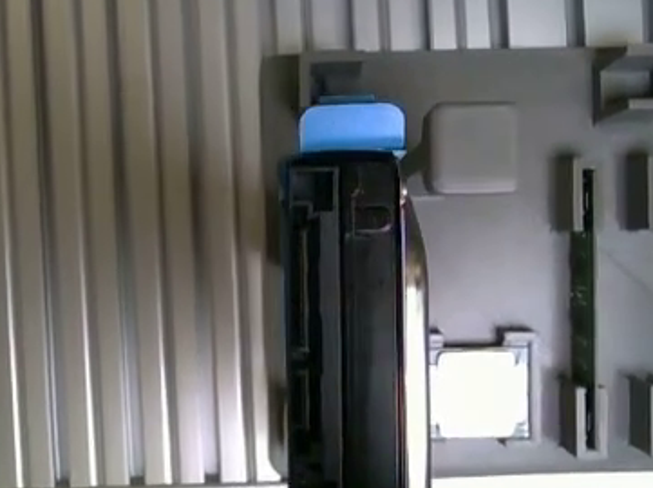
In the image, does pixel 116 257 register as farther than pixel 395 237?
Yes

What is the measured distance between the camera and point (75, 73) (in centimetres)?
36.4

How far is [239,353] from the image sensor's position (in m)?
0.37

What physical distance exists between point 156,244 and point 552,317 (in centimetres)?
20.4

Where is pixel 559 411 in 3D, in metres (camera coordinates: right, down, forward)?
(0.115, 0.083, 0.356)

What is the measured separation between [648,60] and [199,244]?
0.23 metres

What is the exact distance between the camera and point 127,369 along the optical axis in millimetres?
368

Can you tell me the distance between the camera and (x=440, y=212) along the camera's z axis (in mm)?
359

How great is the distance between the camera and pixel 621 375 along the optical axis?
35.8 centimetres

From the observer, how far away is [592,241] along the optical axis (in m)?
0.34

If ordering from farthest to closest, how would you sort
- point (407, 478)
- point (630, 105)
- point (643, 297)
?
point (643, 297) → point (630, 105) → point (407, 478)

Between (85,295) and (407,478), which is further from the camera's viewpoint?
(85,295)

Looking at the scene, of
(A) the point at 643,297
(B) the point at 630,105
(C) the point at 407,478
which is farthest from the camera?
(A) the point at 643,297

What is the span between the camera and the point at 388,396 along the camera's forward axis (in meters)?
0.11

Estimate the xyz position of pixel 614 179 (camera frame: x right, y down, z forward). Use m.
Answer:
(0.142, -0.032, 0.361)

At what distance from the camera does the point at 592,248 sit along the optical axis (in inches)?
13.25

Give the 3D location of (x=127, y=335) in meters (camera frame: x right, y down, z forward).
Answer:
(-0.104, 0.048, 0.366)

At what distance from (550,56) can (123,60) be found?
0.711 ft

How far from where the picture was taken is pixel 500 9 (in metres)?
0.37

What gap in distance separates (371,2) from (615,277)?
0.18 meters

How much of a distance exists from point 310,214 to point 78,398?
0.29 m

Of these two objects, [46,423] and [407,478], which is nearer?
[407,478]

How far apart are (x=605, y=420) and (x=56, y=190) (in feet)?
0.96
